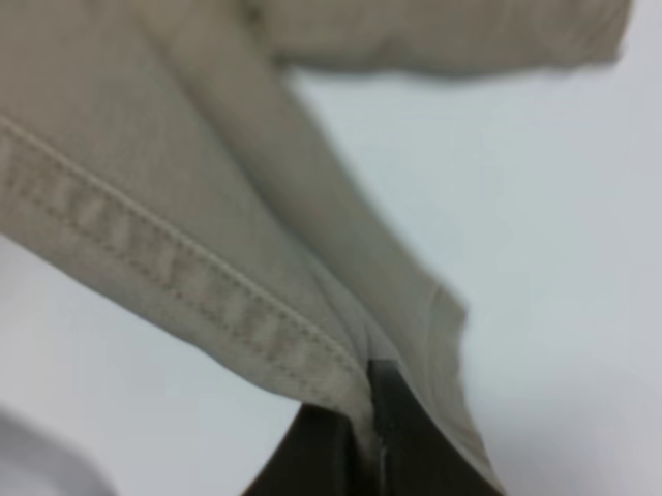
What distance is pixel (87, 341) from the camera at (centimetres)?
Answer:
31.0 centimetres
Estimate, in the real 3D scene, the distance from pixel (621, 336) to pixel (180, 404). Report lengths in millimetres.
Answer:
235 millimetres
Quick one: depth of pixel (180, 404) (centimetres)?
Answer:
32.0 centimetres
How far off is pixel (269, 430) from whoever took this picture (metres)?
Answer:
0.329 metres
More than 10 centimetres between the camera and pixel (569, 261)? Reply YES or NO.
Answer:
YES
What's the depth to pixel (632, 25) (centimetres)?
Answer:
30.3 centimetres
